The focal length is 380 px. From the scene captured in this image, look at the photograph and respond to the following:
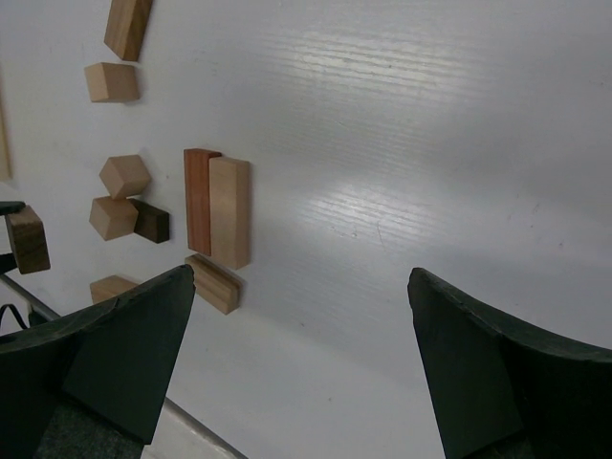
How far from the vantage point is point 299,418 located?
13.32 inches

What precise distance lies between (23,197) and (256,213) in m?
0.441

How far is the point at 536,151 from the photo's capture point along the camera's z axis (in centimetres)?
19.0

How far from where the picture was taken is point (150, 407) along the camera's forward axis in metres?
0.112

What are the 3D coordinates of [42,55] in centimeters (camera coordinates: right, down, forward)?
(-30.2, -19.1, 41.4)

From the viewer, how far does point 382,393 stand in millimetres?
282

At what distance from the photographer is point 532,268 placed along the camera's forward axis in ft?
0.673

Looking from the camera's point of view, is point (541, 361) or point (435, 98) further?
point (435, 98)

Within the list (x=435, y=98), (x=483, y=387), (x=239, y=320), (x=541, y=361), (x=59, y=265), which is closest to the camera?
(x=541, y=361)

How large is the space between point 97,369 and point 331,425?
27.9 cm

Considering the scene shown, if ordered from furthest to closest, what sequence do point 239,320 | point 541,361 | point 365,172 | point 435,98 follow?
1. point 239,320
2. point 365,172
3. point 435,98
4. point 541,361

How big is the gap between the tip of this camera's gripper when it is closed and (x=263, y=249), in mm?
164

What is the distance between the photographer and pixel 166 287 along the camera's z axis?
124 mm

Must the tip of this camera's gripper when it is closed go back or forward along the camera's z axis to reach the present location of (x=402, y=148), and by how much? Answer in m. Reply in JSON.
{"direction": "forward", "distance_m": 0.078}

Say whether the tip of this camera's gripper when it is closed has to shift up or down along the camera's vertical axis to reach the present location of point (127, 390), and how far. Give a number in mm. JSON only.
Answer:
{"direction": "down", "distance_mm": 25}

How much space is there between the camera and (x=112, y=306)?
0.099 metres

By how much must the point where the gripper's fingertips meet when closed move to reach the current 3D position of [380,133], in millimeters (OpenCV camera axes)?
(46, -76, 83)

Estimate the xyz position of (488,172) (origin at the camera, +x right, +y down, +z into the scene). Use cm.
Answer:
(9.6, -3.0, 20.5)

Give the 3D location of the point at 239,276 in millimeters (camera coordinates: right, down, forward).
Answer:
(-66, 44, 333)

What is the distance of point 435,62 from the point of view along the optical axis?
8.07 inches

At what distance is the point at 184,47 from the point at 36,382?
0.968 feet

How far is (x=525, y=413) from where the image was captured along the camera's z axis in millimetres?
66

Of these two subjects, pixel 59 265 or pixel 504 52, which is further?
pixel 59 265

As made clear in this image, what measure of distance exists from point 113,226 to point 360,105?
0.839ft

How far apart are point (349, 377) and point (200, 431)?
9.50 inches

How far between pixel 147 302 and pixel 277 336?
228mm

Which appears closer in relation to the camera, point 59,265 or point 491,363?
point 491,363
